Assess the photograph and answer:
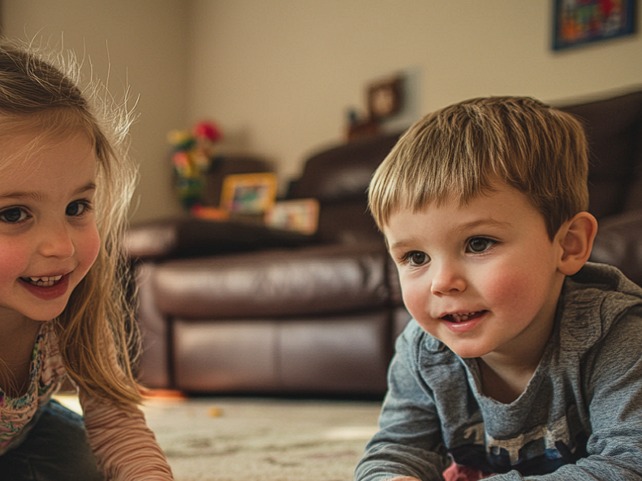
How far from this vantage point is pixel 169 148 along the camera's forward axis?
408 cm

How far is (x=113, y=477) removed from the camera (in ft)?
2.56

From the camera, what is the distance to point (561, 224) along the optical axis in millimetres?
693

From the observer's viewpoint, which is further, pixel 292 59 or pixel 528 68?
pixel 292 59

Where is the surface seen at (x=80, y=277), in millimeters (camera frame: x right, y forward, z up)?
(-276, 728, -42)

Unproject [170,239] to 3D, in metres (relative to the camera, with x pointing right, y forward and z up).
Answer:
(-0.46, 1.95, 0.00)

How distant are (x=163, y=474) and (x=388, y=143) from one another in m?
2.01

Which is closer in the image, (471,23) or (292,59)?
(471,23)

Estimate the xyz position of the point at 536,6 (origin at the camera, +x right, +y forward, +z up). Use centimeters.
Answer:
(91, 271, 99)

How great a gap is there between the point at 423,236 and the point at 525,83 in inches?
91.9

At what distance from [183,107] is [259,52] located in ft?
2.28

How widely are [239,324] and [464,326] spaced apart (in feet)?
4.19

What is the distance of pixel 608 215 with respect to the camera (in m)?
2.06

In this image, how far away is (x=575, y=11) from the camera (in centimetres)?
261

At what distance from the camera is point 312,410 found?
1581mm

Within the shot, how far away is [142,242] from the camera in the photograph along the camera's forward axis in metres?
1.98

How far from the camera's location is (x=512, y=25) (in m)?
2.78

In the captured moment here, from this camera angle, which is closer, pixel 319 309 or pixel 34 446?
pixel 34 446

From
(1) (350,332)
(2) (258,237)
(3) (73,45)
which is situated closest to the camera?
(1) (350,332)

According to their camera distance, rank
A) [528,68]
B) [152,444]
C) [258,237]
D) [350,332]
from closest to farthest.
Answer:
[152,444] < [350,332] < [258,237] < [528,68]

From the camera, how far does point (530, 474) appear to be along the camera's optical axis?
747mm

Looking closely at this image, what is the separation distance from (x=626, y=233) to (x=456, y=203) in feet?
2.90

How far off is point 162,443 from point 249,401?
642 millimetres
